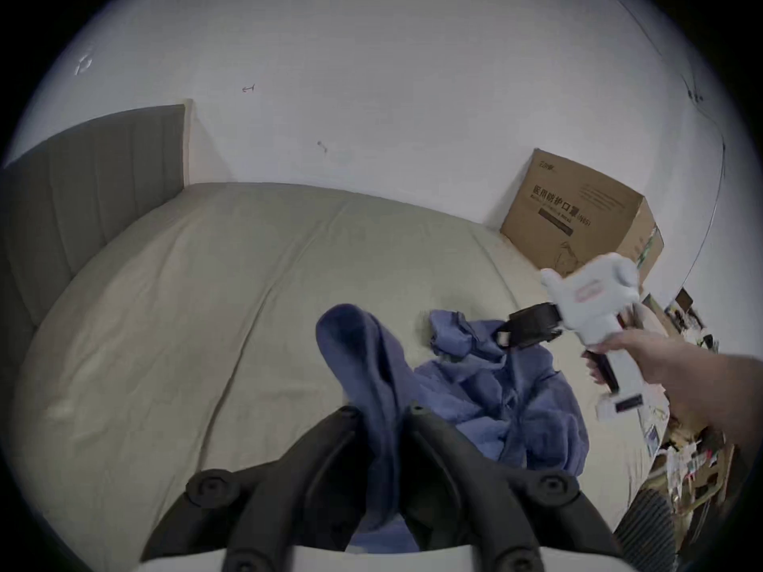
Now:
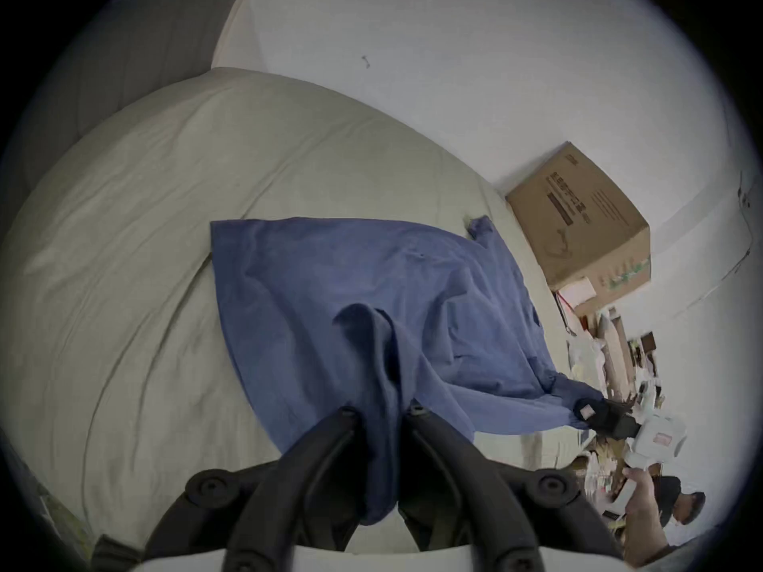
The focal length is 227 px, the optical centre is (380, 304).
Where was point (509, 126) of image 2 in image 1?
[478, 159]
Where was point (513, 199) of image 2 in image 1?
[508, 229]
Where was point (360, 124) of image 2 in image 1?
[338, 213]
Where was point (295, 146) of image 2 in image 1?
[276, 263]
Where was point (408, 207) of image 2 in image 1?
[404, 294]
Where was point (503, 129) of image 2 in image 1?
[474, 164]
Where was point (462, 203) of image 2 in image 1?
[460, 262]
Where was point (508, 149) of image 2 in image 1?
[486, 182]
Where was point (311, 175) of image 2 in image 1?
[297, 293]
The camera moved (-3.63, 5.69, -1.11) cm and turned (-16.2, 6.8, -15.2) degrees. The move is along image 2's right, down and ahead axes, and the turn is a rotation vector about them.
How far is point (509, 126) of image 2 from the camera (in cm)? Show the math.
Same point in image 1: (478, 159)
Lens distortion: too large to triangulate
Depth ≈ 68.9 cm
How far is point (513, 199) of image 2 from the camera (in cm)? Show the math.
Same point in image 1: (508, 229)
Lens distortion: too large to triangulate
Depth ≈ 97.3 cm
